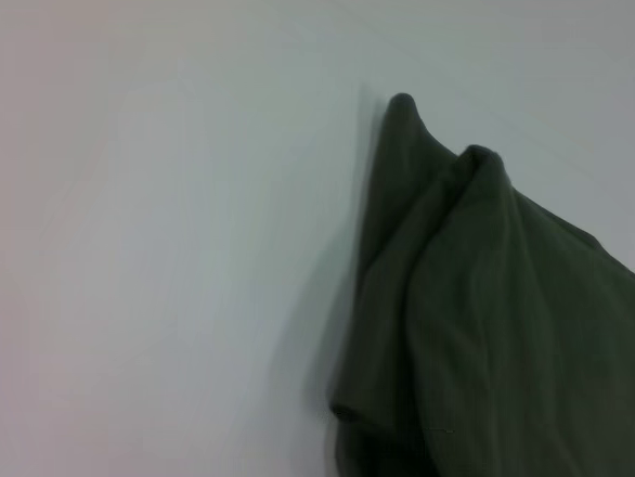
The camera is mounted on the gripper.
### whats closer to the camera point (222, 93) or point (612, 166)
Point (222, 93)

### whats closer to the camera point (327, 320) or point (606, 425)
Point (327, 320)

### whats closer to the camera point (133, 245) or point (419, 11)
Point (133, 245)

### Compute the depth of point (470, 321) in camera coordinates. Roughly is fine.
Around 238 millimeters

